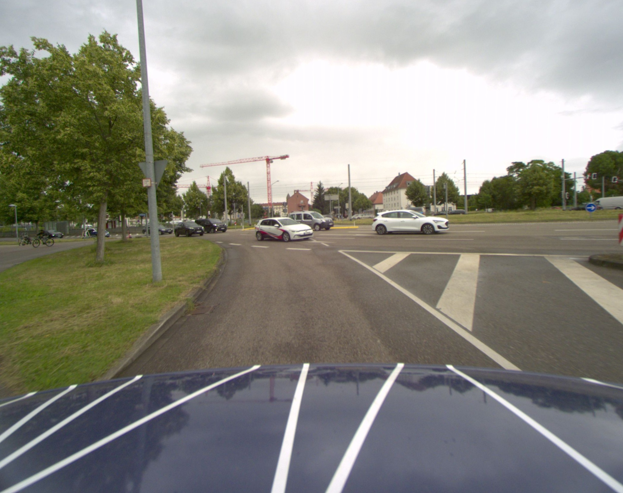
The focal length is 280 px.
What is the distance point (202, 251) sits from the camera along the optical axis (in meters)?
13.7

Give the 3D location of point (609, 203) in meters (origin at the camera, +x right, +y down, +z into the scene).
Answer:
(52.70, -7.75, 49.69)

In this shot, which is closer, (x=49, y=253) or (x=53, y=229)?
(x=49, y=253)

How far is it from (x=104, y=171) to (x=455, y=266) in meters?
12.1

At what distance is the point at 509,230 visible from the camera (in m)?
16.6

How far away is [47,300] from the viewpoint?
661 centimetres

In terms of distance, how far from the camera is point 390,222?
16.7 m

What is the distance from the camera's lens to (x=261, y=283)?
23.4ft

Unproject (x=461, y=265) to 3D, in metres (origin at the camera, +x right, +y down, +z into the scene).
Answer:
(4.19, 0.50, 7.97)

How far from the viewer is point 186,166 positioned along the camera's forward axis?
20682 mm

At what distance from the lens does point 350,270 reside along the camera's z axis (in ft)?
26.4

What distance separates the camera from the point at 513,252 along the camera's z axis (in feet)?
31.0

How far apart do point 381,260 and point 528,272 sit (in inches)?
149

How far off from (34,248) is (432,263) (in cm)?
3122

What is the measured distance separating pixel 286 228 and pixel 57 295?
10.8m

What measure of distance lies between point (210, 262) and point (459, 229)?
16.0 meters

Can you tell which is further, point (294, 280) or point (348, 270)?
point (348, 270)

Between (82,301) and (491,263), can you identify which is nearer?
(82,301)

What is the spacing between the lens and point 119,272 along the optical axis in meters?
9.55

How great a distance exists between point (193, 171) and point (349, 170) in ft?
85.3

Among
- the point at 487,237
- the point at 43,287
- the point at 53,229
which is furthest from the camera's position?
the point at 53,229

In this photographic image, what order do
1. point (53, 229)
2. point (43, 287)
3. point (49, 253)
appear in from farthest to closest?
point (53, 229), point (49, 253), point (43, 287)

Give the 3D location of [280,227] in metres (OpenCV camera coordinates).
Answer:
(-1.88, -1.19, 16.69)
